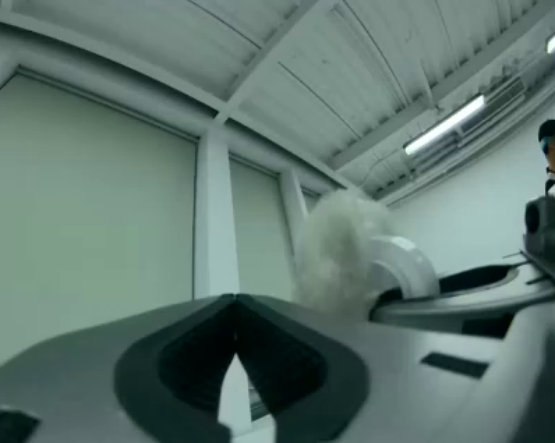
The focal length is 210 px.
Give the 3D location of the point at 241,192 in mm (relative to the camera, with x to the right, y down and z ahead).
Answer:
(-297, -240, 1747)

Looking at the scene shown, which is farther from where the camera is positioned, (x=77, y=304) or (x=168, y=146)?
(x=168, y=146)

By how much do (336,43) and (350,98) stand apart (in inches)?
23.87

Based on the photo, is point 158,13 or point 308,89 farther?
point 308,89

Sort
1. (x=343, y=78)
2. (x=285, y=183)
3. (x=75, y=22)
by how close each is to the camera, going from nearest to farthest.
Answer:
(x=75, y=22)
(x=343, y=78)
(x=285, y=183)

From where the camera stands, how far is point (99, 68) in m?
0.854

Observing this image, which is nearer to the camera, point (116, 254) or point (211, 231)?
point (116, 254)

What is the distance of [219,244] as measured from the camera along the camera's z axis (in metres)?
1.198

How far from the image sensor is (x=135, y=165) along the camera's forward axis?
3.571 ft

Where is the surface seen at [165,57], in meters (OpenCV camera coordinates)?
(-0.775, -1.185, 1.099)

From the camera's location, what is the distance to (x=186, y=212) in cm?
127.4

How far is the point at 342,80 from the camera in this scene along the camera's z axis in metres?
1.643

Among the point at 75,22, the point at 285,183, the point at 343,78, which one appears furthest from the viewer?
the point at 285,183

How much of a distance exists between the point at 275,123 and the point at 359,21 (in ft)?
3.812

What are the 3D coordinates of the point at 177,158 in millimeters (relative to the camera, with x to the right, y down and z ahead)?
(-721, -457, 1369)

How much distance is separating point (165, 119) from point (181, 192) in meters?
0.618

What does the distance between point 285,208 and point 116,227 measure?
1555 mm

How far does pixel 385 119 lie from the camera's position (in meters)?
2.190

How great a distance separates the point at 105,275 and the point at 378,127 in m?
2.822

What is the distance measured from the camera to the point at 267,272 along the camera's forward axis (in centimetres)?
162.7

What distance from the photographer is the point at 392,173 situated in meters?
3.271

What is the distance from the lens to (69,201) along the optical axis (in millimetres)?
728

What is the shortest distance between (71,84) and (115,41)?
0.436 m
